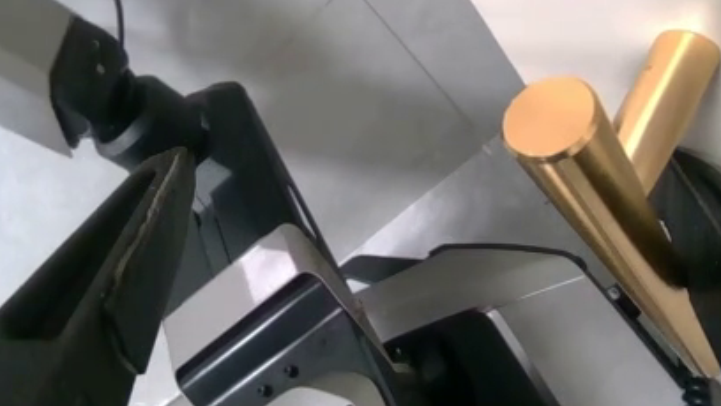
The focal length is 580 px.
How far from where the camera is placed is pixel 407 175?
2.903ft

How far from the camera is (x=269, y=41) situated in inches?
25.38

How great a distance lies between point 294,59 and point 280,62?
0.017 metres

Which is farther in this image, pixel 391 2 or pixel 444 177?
pixel 444 177

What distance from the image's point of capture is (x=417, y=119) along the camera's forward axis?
802mm

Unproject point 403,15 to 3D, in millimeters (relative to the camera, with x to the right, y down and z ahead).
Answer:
(51, -220, 664)

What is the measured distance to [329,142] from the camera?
0.792 m

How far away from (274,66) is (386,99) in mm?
160

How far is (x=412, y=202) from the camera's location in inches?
36.88

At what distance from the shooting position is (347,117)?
767 mm

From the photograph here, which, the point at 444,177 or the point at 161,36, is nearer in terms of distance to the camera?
the point at 161,36

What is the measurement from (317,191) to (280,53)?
9.97 inches

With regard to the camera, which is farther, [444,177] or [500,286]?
[444,177]

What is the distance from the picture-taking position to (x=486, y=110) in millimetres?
821

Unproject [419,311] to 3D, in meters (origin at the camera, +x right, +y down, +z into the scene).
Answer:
(0.064, 0.116, 0.621)

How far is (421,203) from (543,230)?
8.27 inches

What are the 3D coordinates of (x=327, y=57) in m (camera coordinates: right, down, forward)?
(-0.039, -0.174, 0.684)

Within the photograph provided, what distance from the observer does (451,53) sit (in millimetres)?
729

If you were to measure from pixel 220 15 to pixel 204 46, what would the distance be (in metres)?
0.044

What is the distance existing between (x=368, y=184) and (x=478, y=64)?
246mm

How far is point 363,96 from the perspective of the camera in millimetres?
743
